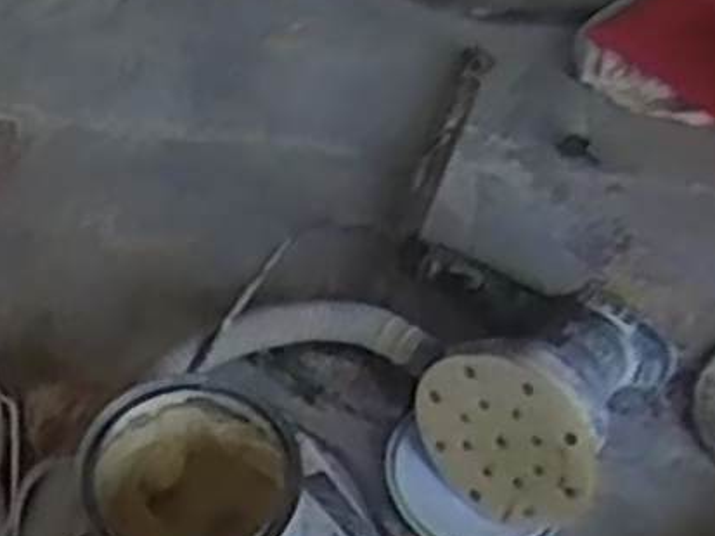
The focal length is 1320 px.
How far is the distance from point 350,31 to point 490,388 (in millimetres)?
502

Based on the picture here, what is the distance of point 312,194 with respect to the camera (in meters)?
1.211

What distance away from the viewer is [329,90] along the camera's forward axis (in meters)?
1.282

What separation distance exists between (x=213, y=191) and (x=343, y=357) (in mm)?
250

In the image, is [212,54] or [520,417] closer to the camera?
[520,417]

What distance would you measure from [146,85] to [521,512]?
56.3 cm

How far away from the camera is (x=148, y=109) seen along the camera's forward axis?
1261 mm

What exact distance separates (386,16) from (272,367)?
426 mm

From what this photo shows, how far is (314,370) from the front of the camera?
106.5 centimetres

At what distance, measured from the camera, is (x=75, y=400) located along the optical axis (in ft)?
3.439

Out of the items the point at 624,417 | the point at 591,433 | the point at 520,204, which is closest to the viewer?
the point at 591,433

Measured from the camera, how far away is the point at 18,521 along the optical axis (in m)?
0.928

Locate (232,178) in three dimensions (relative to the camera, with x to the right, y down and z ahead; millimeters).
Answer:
(-117, -83, 1231)

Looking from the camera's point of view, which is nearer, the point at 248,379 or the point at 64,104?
the point at 248,379

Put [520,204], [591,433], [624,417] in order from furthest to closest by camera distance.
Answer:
[520,204], [624,417], [591,433]

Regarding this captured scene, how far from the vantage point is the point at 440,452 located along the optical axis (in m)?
1.009

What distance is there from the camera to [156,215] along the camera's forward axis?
3.924ft

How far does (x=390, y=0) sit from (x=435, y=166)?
0.221 meters

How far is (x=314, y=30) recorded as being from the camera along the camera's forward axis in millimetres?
1326

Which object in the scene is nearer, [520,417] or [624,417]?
[520,417]

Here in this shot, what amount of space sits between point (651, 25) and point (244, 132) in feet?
1.302

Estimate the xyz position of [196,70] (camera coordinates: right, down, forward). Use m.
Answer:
(-0.159, -0.196, 1.298)

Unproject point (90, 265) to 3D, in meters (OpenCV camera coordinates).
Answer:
(-0.237, -0.002, 1.162)
